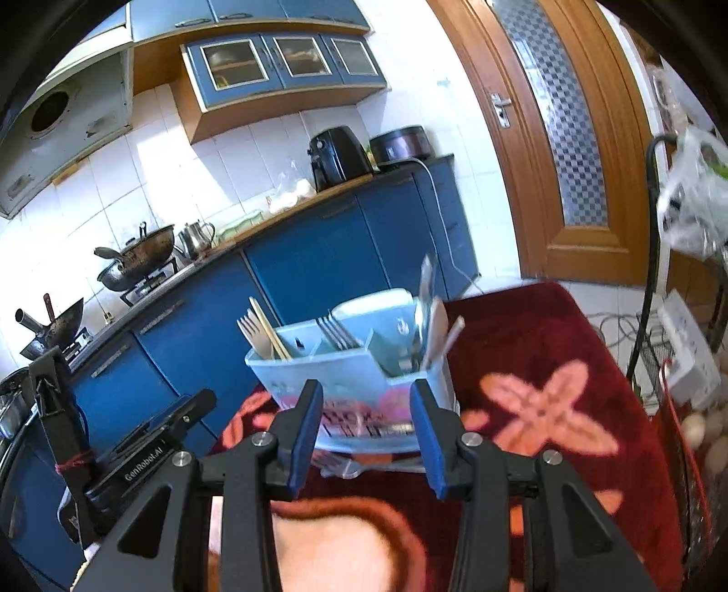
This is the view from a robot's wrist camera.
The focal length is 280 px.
What distance is the metal fork seen at <360, 466> from the camera at? Roughly 10.4 inches.
How far off is the light blue utensil holder seen at <365, 364> from pixel <318, 441>? Roughly 6.2 inches.
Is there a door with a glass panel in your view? Yes, there is
From where this photo was taken, how far away is the point seen at <251, 330>? Roughly 11.5 inches.
How much deeper does the dark red flowered table cloth seen at <547, 355> sit in the image than the light blue utensil holder seen at <365, 364>? Roughly 3.1 inches.
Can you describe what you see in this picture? My gripper is in front of a light blue holder of utensils on a dark red flowered cloth, in a kitchen with blue cabinets, pans on a stove and a wooden door.
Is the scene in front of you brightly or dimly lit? Brightly lit
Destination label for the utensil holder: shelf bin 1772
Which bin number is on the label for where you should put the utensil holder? Bin 1772
